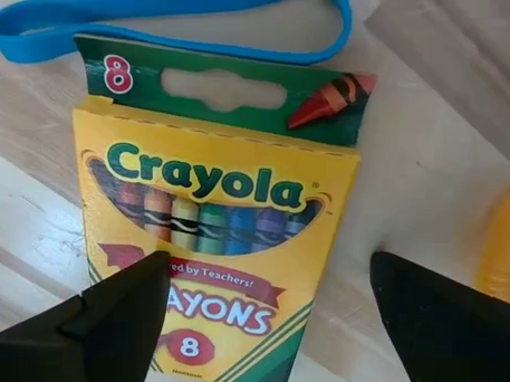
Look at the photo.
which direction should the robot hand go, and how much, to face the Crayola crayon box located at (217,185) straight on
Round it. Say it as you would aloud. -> one inch to the left / one inch up
